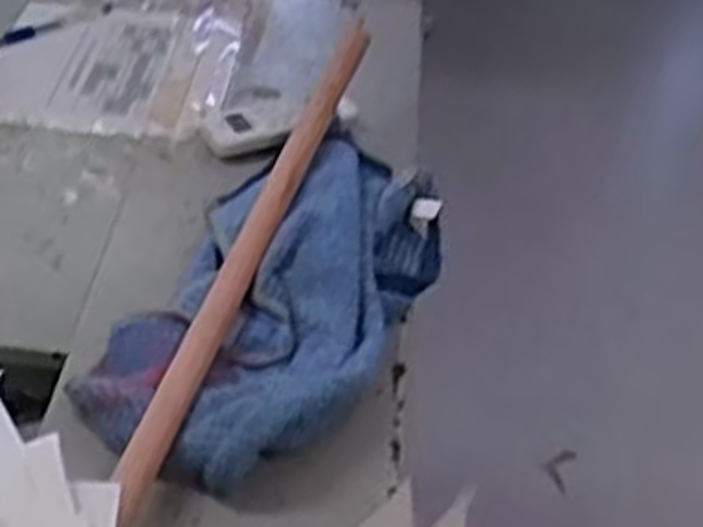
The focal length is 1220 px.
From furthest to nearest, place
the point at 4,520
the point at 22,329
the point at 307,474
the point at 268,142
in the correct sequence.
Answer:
1. the point at 268,142
2. the point at 22,329
3. the point at 307,474
4. the point at 4,520

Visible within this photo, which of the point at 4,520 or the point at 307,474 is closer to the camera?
the point at 4,520

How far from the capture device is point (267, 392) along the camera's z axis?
69.9cm

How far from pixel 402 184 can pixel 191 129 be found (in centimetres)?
21.0

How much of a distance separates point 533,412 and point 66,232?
1355 mm

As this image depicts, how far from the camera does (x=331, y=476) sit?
717 mm

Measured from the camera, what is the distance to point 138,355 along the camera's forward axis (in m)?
0.734

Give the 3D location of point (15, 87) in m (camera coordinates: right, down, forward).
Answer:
(-0.310, -0.163, 1.102)

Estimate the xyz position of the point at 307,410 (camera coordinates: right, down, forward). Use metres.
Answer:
(-0.025, 0.081, 0.675)

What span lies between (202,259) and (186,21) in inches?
18.54

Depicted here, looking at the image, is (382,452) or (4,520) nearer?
(4,520)

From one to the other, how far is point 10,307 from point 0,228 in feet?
0.253

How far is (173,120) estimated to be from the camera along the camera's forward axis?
1.049 metres

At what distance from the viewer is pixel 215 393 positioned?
70.7 centimetres

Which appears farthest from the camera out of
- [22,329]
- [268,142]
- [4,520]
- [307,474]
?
[268,142]

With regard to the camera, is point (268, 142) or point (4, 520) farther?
point (268, 142)

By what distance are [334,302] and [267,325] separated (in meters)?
0.045

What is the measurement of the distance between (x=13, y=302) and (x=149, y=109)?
0.300 metres

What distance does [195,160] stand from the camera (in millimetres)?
996

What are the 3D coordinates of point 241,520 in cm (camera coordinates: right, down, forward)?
(-6.1, 14.2, 67.3)

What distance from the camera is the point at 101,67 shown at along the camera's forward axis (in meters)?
1.103

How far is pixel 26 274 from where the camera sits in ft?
2.734

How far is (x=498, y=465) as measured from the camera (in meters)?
2.077
